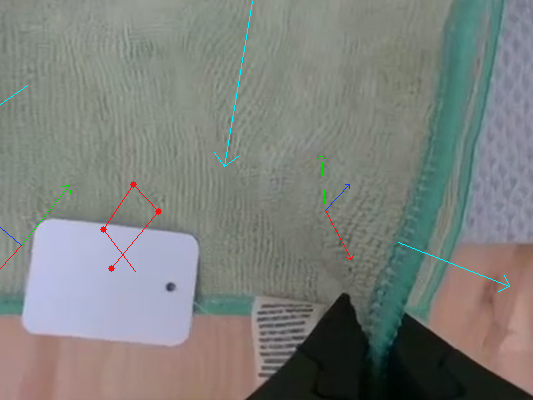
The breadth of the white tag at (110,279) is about fifty-six millimetres.
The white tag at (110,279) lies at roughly one hundred fifty-six millimetres from the camera.
